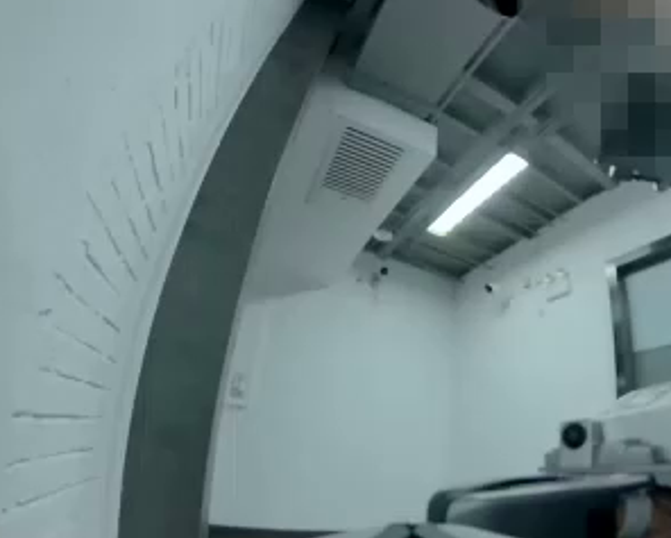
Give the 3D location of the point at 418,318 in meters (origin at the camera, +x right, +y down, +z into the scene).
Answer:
(0.875, 0.513, 3.542)

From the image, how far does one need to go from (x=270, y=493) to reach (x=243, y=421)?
638 millimetres

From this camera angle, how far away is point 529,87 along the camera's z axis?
2.029 meters

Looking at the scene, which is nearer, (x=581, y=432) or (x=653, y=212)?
(x=581, y=432)

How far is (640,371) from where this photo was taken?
1496 millimetres

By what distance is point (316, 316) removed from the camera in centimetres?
325.2

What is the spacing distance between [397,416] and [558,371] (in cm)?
155.3

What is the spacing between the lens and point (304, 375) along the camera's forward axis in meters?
2.940

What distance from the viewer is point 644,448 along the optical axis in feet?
0.350

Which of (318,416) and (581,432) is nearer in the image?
(581,432)

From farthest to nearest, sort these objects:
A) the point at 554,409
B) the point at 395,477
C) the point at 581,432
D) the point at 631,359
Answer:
the point at 395,477 → the point at 554,409 → the point at 631,359 → the point at 581,432

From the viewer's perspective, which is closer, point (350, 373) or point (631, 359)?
point (631, 359)

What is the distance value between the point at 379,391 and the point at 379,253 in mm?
1510

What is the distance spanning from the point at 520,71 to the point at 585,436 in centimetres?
251.5

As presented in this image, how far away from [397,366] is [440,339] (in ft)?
2.031

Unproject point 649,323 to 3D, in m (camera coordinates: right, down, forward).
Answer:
(1.886, 0.223, 1.558)

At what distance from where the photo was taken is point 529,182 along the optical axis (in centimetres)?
255.4

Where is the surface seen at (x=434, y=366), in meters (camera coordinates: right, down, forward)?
(1.011, 0.983, 3.311)

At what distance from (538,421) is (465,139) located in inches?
85.47

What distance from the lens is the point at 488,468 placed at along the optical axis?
89.62 inches

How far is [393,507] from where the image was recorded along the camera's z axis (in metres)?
2.540

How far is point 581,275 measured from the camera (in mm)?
2179

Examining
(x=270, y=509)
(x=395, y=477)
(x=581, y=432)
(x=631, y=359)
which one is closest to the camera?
(x=581, y=432)
